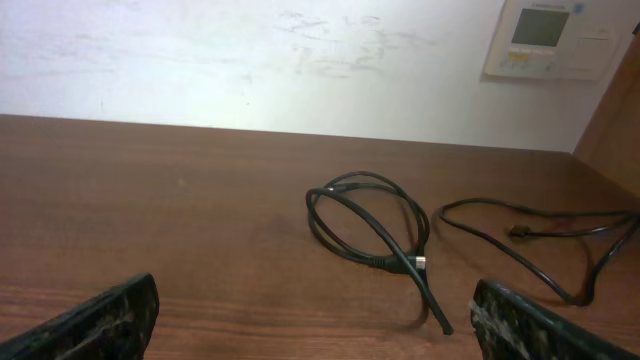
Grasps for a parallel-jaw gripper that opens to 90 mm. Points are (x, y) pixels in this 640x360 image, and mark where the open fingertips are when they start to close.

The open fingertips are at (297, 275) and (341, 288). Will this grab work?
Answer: No

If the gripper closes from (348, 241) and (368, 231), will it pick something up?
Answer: Yes

